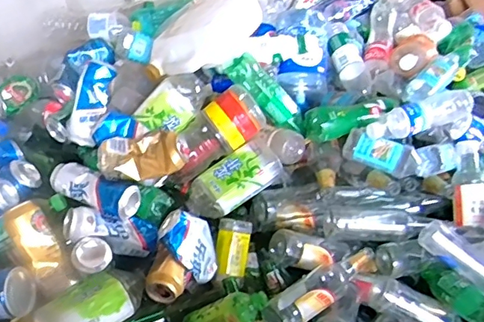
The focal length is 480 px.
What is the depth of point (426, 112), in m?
0.938
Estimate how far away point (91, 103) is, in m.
0.920
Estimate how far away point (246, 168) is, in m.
0.928
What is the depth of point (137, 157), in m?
0.834
